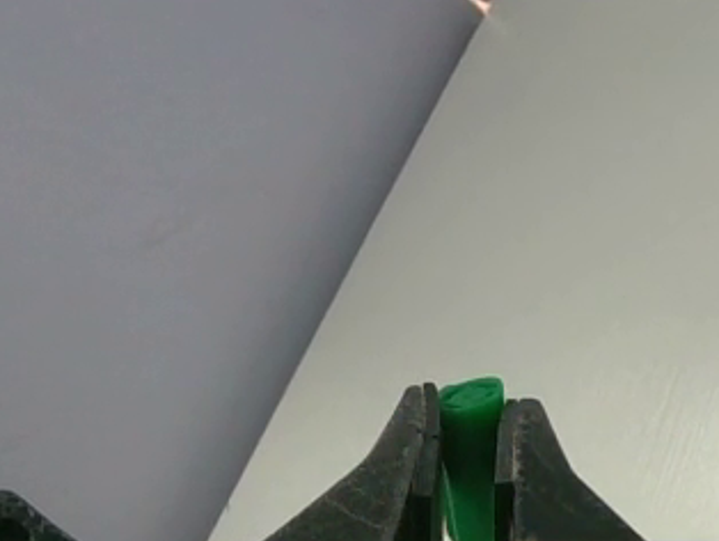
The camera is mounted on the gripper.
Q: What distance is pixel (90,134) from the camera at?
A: 76.9 centimeters
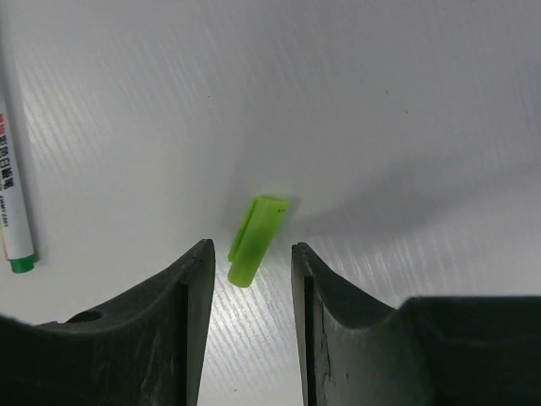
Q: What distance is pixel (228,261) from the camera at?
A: 16.4 centimeters
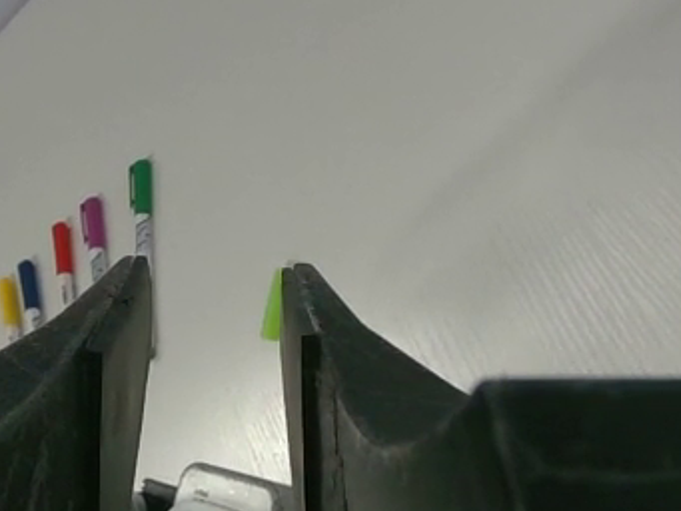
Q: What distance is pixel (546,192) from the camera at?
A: 39.2 centimeters
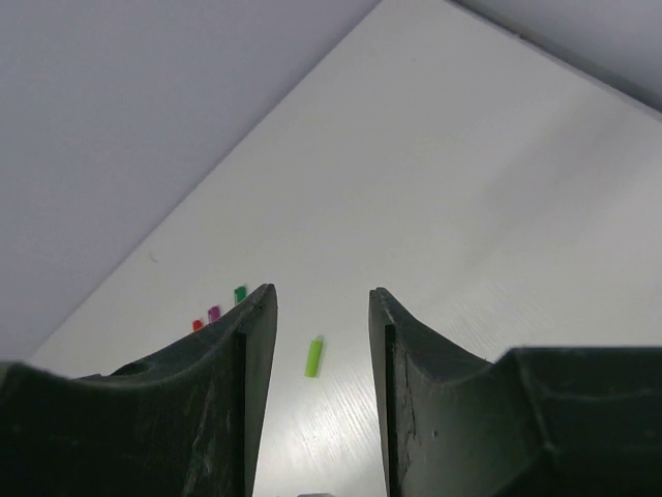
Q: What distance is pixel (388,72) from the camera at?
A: 57.1 centimeters
